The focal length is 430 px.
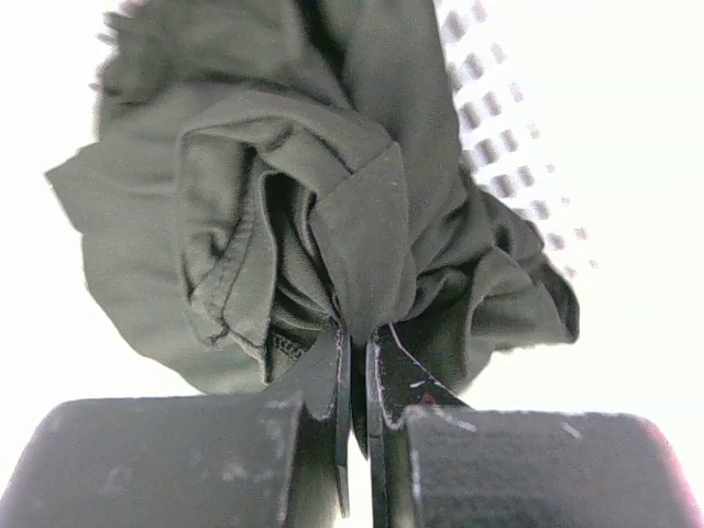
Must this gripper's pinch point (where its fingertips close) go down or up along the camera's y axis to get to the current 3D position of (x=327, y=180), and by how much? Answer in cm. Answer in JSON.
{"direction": "up", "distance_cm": 4.4}

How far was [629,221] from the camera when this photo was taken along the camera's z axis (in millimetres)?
175

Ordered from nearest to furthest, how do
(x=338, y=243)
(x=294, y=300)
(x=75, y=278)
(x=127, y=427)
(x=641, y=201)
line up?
(x=127, y=427) < (x=338, y=243) < (x=294, y=300) < (x=641, y=201) < (x=75, y=278)

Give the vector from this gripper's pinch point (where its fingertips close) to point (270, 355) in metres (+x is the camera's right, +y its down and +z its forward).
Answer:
(-0.033, 0.014, 0.009)

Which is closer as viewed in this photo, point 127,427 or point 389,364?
point 127,427

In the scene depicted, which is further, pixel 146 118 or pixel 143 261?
pixel 143 261

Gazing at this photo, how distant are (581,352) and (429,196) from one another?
0.118 m

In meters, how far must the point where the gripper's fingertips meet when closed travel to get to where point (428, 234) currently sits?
0.042

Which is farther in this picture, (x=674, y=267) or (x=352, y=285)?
(x=674, y=267)

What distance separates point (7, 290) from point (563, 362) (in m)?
0.372

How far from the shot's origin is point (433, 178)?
0.158 m

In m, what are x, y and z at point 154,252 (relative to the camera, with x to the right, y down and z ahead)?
(-0.090, -0.005, 0.189)

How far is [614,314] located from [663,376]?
0.137 ft

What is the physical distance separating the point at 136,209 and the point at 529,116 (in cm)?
16.7

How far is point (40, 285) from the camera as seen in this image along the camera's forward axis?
11.67 inches

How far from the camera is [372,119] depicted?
148mm

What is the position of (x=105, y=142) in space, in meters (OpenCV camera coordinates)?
(-0.105, -0.051, 0.176)

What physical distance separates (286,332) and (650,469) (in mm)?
136

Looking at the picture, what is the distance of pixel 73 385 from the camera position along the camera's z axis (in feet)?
1.120

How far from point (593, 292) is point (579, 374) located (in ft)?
0.156

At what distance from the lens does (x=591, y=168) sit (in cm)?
17.0

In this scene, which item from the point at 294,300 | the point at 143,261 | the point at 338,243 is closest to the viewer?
the point at 338,243

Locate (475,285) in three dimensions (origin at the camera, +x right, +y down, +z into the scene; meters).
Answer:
(0.045, 0.008, 0.164)

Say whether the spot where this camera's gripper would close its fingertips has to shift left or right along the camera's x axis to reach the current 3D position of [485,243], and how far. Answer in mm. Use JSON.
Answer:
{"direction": "right", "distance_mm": 49}

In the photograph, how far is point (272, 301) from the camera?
148 millimetres

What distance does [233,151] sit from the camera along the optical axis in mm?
147

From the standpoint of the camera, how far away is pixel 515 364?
22.1 cm
